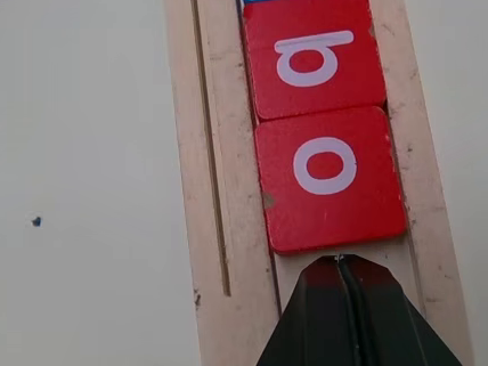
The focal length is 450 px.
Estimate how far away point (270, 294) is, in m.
0.108
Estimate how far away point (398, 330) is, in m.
0.070
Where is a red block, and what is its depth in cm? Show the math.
Pixel: (310, 43)
Edges: (248, 62), (376, 44)
Apparent size = √((376 - 248)² + (62 - 44)²) = 129 px
True size ≈ 3.2 cm
Depth = focal length · true size / apparent size = 450 · 3.2 / 129 = 11.2 cm
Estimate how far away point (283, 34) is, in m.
0.111
